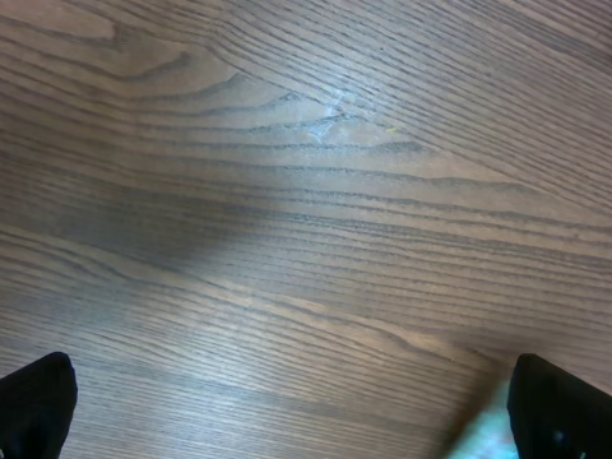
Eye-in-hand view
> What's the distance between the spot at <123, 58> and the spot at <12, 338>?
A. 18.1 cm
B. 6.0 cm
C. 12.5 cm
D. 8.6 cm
A.
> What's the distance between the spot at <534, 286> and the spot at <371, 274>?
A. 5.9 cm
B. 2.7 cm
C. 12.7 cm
C.
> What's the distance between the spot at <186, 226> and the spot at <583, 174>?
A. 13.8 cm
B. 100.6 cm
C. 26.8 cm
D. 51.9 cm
C.
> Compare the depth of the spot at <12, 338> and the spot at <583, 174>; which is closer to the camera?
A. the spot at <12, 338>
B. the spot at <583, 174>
A.
